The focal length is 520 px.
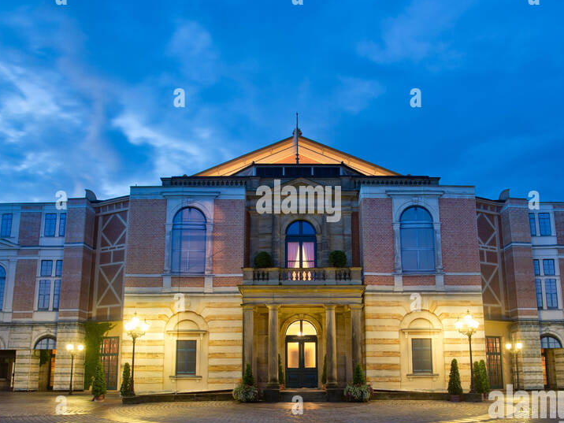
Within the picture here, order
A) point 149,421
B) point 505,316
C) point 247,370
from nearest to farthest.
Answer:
1. point 149,421
2. point 247,370
3. point 505,316

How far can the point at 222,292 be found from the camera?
2737 centimetres

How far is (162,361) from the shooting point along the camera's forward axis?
26.5 meters

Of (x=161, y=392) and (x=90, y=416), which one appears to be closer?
(x=90, y=416)

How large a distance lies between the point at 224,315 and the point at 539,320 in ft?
69.0

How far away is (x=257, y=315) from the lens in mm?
27441

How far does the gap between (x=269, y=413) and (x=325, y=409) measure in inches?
110

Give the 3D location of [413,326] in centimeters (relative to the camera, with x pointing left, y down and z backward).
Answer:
(-691, 601, -2684)

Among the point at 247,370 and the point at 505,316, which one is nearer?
the point at 247,370

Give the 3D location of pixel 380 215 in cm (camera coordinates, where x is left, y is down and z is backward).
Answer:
(-545, 22, -2853)

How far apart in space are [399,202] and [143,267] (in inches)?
563

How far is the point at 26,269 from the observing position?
36.5m

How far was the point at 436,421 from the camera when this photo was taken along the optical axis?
584 inches

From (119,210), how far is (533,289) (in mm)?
28221

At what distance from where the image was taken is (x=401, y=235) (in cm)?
2858

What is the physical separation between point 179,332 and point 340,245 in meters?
9.83

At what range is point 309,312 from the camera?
27576 mm

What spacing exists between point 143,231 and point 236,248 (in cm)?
514

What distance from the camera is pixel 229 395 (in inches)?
983

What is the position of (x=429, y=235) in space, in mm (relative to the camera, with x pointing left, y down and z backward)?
(-8194, 1309, -28626)

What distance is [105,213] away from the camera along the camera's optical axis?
36.8m

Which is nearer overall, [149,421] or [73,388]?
[149,421]

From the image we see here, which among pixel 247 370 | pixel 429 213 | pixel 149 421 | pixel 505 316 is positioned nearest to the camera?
pixel 149 421
